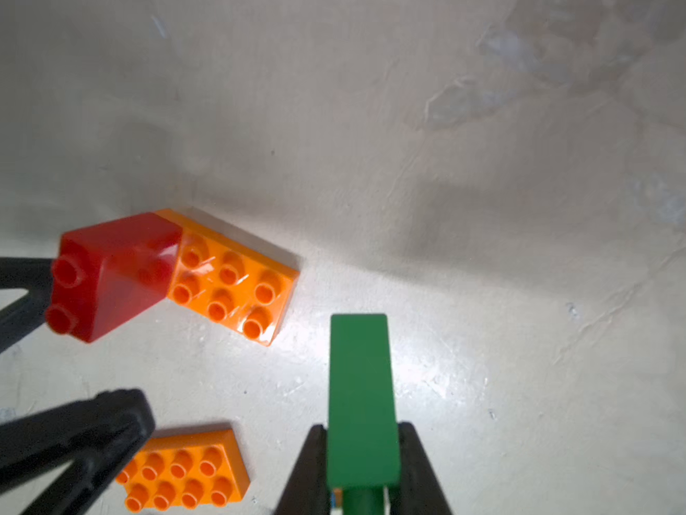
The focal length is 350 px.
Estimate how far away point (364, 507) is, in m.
0.07
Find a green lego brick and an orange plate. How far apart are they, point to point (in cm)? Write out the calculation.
Green lego brick: pixel (364, 453), depth ≈ 7.9 cm
Orange plate: pixel (228, 281), depth ≈ 14.2 cm
Offset in the image plane ≈ 6.2 cm
Depth offset = 14.2 - 7.9 = 6.3 cm
Total distance = sqrt(offset in the image plane^2 + depth offset^2) = sqrt(6.2^2 + 6.3^2) = 8.8 cm
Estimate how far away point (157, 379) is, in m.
0.18
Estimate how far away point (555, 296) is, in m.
0.14
